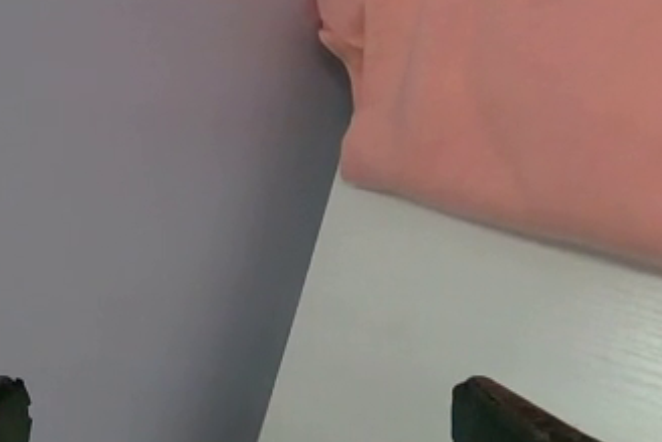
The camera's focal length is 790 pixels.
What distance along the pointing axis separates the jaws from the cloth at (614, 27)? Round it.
around 16 centimeters
